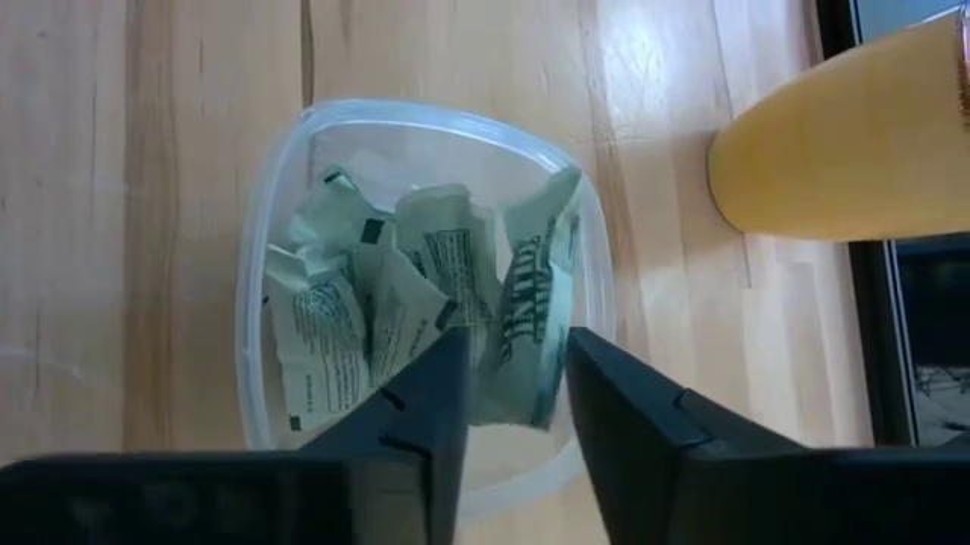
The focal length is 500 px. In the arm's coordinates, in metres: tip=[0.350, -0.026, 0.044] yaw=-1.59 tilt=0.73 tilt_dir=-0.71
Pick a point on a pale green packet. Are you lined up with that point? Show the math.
Pale green packet: pixel (520, 370)
Going straight down, the gripper lands at: (530, 353)
Gap right in the image ≈ -0.002 m
Gap up in the image ≈ -0.004 m
Image right, in the arm's axes = (cos(yaw), sin(yaw)) = (cos(-1.59), sin(-1.59)) = (-0.019, -1.000)
Image up, in the arm's axes = (-sin(yaw), cos(yaw)) = (1.000, -0.019)
Move = gap right * image right + gap up * image up = -0.002 * (-0.019, -1.000) + (-0.004) * (1.000, -0.019) = (-0.004, 0.002) m
New position = tip + move = (0.350, -0.026) + (-0.004, 0.002) = (0.346, -0.024) m
Distance to move = sqrt((-0.004)^2 + 0.002^2) = 0.004 m
Lined up (within 0.02 m)? 0.004 < 0.02, so yes
